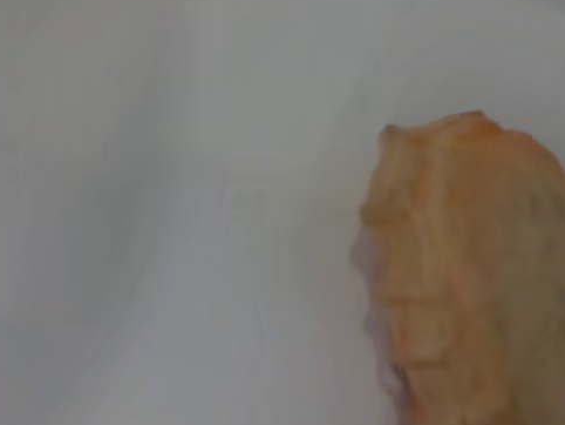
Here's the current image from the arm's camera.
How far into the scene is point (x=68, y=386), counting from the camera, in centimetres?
17.5 centimetres
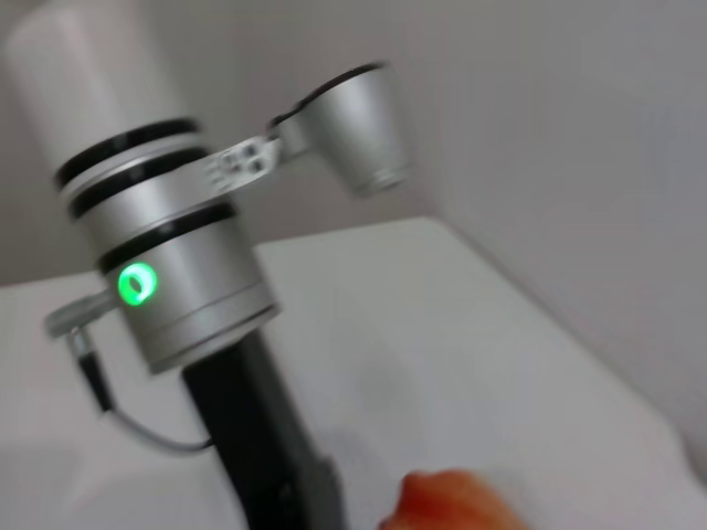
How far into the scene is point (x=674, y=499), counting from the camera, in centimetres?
45.8 centimetres
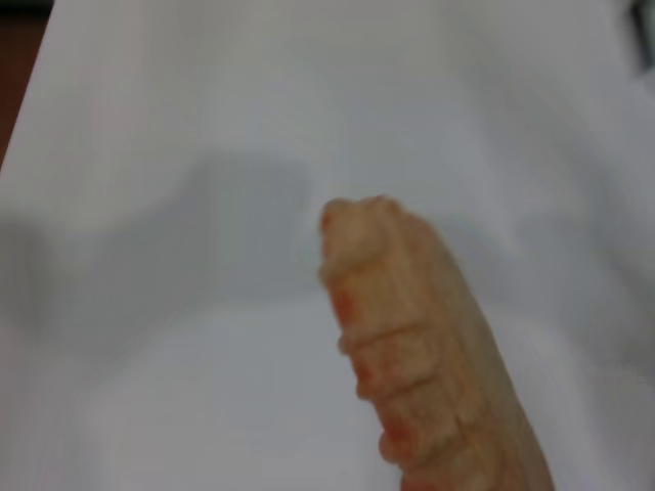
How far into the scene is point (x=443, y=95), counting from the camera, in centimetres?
50.1 centimetres
